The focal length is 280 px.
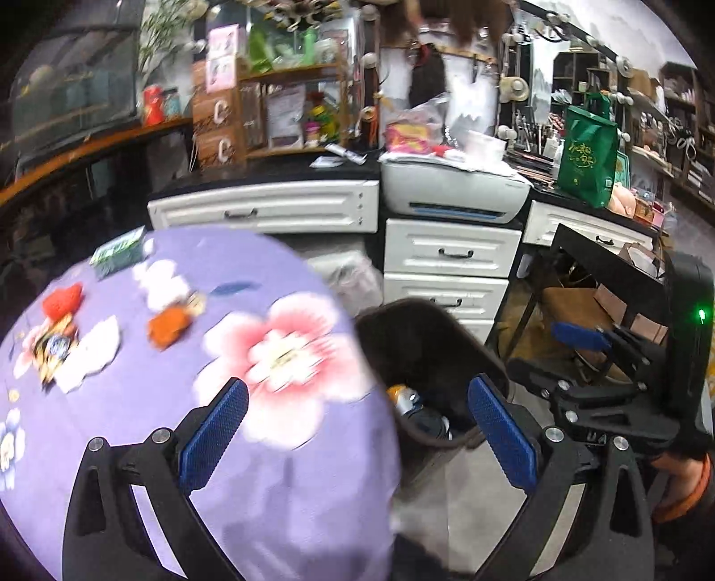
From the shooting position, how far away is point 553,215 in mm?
677

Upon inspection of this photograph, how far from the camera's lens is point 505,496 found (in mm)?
628

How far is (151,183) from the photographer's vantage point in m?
1.019

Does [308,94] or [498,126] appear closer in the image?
[308,94]

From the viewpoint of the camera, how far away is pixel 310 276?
32.1 cm

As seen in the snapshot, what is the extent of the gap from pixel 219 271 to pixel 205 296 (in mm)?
53

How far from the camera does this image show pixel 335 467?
15.1cm

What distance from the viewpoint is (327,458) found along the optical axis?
0.511 ft

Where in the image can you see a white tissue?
[92, 353]

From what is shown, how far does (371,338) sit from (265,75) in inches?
32.87

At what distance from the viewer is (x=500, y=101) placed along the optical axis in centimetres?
73.5

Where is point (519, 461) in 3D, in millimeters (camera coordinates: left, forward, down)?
(-48, 62, 49)

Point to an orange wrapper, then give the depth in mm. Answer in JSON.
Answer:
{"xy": [168, 329], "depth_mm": 227}

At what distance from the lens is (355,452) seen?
0.525 feet

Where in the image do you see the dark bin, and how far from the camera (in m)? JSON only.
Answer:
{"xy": [452, 331], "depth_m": 0.507}

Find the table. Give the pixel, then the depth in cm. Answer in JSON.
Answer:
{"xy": [277, 469], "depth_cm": 14.6}

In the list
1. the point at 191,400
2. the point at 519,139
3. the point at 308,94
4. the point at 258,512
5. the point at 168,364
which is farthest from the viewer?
the point at 519,139

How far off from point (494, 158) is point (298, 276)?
0.602m

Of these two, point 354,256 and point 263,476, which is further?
point 354,256

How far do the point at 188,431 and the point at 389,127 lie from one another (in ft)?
2.565

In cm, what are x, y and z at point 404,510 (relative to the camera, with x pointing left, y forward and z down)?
(-13.7, 63.6, 62.8)
